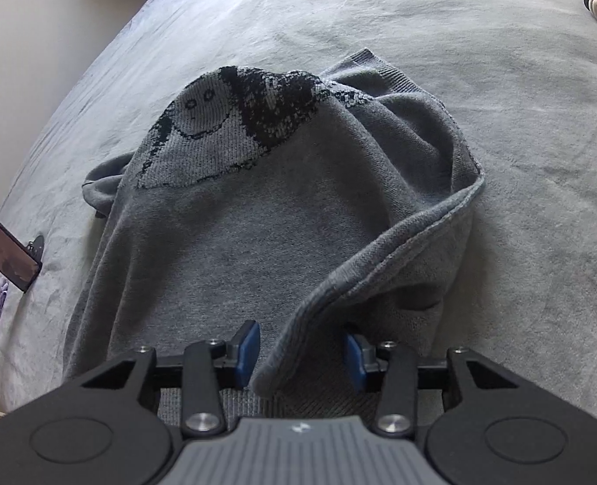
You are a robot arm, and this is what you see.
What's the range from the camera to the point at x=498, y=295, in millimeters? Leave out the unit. 141
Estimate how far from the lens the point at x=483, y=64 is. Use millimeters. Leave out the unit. 212
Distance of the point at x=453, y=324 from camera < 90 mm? no
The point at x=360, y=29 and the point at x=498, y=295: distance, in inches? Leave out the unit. 12.2
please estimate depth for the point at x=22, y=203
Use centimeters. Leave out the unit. 60.7
